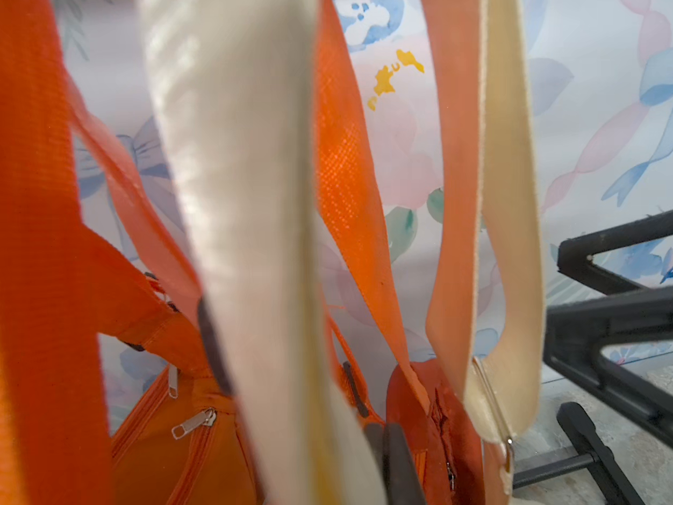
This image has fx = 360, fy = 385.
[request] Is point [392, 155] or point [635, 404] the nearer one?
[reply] point [635, 404]
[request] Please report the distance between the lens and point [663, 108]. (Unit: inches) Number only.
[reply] 12.9
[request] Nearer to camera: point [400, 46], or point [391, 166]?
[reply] point [400, 46]
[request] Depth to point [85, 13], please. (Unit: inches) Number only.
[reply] 10.5
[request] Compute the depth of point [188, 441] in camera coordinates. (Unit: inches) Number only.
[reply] 11.6
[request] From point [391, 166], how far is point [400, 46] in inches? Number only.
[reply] 3.9
